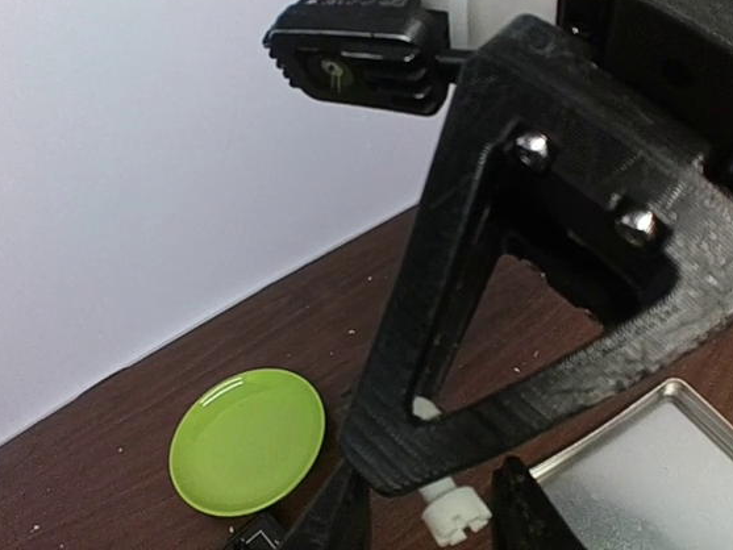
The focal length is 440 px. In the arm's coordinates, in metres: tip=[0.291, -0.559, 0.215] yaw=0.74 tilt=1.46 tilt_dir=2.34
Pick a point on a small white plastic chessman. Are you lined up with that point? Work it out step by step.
Small white plastic chessman: at (454, 511)
Where the gripper would land if it went straight down: (431, 477)
Offset right in the image ≈ 0.007 m
Offset up in the image ≈ -0.016 m
Image right, in the arm's axes = (cos(yaw), sin(yaw)) = (cos(0.74), sin(0.74)) = (0.738, 0.674)
Image up, in the arm's axes = (-sin(yaw), cos(yaw)) = (-0.674, 0.738)
Move = offset right × image right + offset up × image up = 0.007 × (0.738, 0.674) + (-0.016) × (-0.674, 0.738) = (0.016, -0.007) m
Goal = tip + move = (0.291, -0.559) + (0.016, -0.007) = (0.307, -0.566) m
Length of the move = √(0.016² + (-0.007)²) = 0.017 m
Lined up (within 0.02 m)? 0.017 < 0.02, so yes
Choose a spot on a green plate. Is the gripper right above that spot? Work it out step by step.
Green plate: at (246, 444)
Where the gripper would land if it went straight down: (431, 477)
Offset right in the image ≈ -0.194 m
Offset up in the image ≈ 0.143 m
Image right, in the arm's axes = (cos(yaw), sin(yaw)) = (cos(0.74), sin(0.74)) = (0.738, 0.674)
Image up, in the arm's axes = (-sin(yaw), cos(yaw)) = (-0.674, 0.738)
Move = offset right × image right + offset up × image up = -0.194 × (0.738, 0.674) + 0.143 × (-0.674, 0.738) = (-0.240, -0.025) m
Goal = tip + move = (0.291, -0.559) + (-0.240, -0.025) = (0.051, -0.584) m
Length of the move = √((-0.240)² + (-0.025)²) = 0.241 m
Lined up (within 0.02 m)? 0.241 ≥ 0.02, so no
